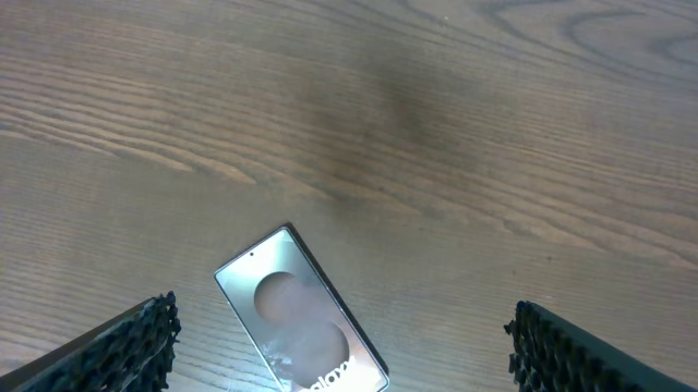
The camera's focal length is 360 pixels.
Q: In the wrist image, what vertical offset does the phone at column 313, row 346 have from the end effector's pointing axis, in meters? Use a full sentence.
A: Aligning the fingers with the phone, as seen in the wrist camera, takes a vertical move of 0.176 m down.
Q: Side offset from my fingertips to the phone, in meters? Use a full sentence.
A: Centering the tool tip on the phone calls for a sideways translation of 0.032 m to the left.
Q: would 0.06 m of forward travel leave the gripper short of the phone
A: Yes.
